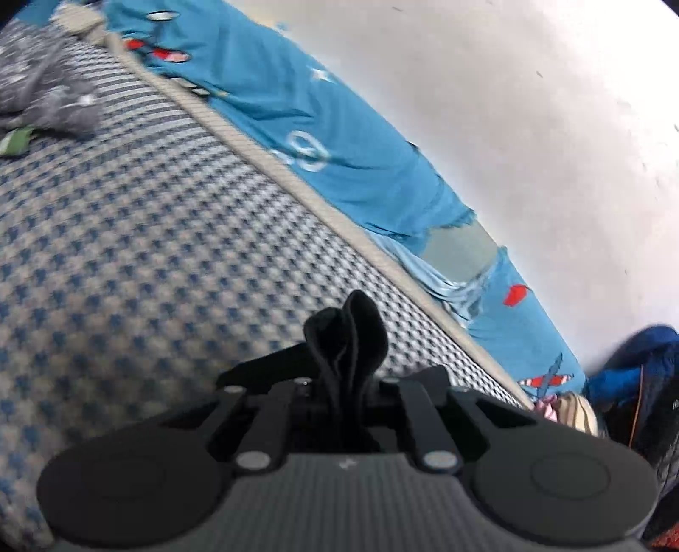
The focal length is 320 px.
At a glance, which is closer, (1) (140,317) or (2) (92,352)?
(2) (92,352)

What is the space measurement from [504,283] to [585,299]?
33.4 cm

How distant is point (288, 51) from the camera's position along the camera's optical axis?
40.7cm

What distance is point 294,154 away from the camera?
0.47 meters

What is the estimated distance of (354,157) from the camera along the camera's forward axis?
478 millimetres

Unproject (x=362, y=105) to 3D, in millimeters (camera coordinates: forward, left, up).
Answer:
(463, -27, 311)

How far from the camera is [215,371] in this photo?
0.775 feet

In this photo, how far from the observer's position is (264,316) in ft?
1.00

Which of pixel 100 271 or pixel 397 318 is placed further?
pixel 397 318

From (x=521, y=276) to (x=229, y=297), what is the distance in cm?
58.9

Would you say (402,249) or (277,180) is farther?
(402,249)

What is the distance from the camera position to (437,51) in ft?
1.43

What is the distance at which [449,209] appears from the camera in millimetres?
522

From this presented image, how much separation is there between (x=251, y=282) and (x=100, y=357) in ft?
0.58

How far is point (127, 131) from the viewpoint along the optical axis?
28.5 cm

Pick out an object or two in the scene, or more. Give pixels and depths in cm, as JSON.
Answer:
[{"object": "bed", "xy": [127, 263], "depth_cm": 22.4}]

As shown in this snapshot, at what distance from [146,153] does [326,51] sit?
38.2 centimetres

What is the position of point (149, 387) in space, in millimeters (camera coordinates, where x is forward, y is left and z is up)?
(185, 140, -67)
